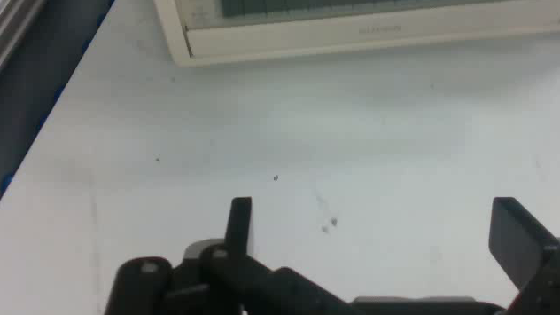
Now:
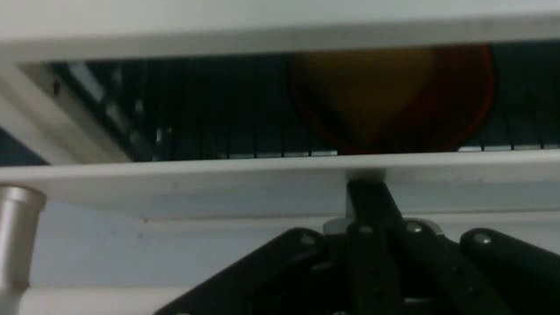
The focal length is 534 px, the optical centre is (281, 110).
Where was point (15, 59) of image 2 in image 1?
out of view
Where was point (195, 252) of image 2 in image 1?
[221, 83]
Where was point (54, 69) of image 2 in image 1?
out of view
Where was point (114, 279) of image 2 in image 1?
[158, 106]
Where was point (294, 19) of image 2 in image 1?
out of view
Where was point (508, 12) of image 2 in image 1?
out of view
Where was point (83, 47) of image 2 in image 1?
out of view
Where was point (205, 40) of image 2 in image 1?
out of view
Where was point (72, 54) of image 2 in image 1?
out of view
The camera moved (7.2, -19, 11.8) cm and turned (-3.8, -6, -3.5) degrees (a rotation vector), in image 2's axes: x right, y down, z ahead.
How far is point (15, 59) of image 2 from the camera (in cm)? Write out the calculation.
In image 1: out of view, so can't triangulate
Estimated depth ≈ 20.4 cm
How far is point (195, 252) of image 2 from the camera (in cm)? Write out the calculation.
In image 1: (221, 83)
Lens distortion: small
Without the rotation = (221, 83) rotated by (3.8, 6, 3.5) degrees = (280, 46)
Shift in y = 46 - 252 = -206 px
Pixels from centre = 46 - 110 = -64 px
Depth = (focal length * move down - pixels from centre * move ahead) / shift = (534 * (-19) - (-64) * 11.8) / (-206) = (-10146 - (-755.2)) / (-206) = -9390.8 / (-206) = 45.6 cm
